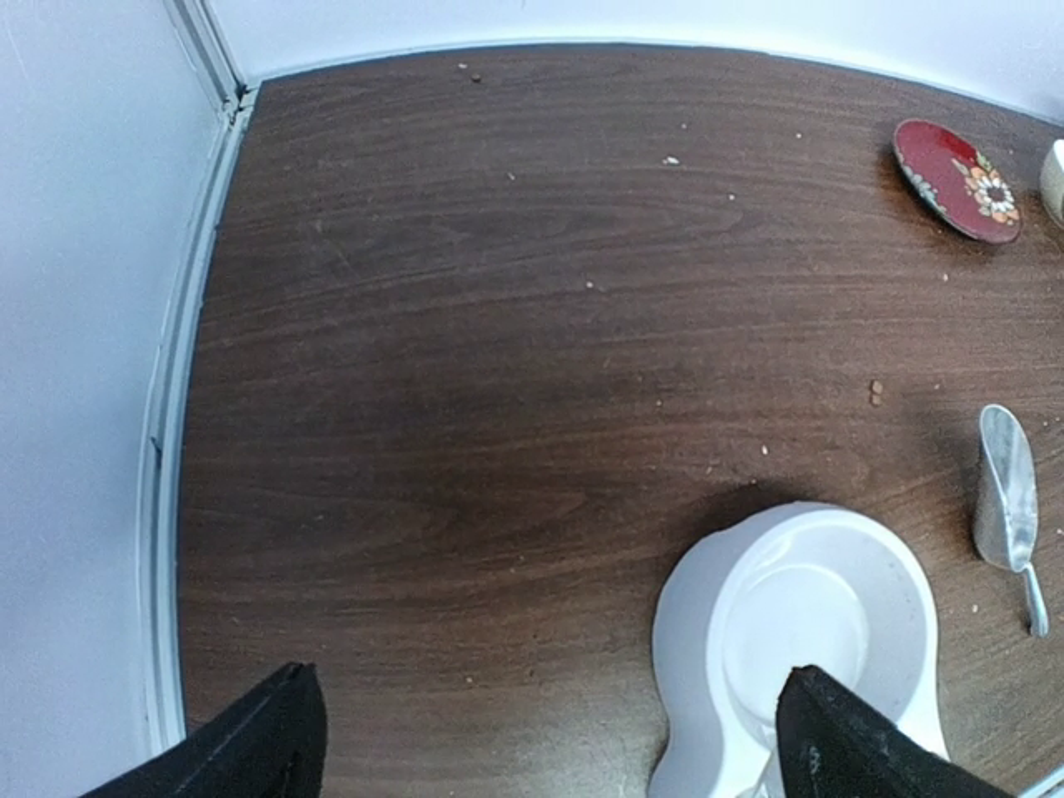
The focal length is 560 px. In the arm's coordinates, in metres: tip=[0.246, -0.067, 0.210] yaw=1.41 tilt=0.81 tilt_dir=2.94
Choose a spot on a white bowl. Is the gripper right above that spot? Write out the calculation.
White bowl: at (807, 582)
Going straight down, the gripper lands at: (536, 657)
Offset right in the picture ≈ 0.153 m
Offset up in the picture ≈ 0.034 m
Picture right, in the arm's axes = (cos(yaw), sin(yaw)) = (cos(1.41), sin(1.41)) = (0.160, 0.987)
Picture up, in the arm's axes = (-sin(yaw), cos(yaw)) = (-0.987, 0.160)
Move = offset right · picture right + offset up · picture up = 0.153 · (0.160, 0.987) + 0.034 · (-0.987, 0.160) = (-0.009, 0.156) m
New position = tip + move = (0.246, -0.067) + (-0.009, 0.156) = (0.237, 0.089) m
Distance to move = √((-0.009)² + 0.156²) = 0.156 m
Lined up (within 0.02 m)? 0.156 ≥ 0.02, so no
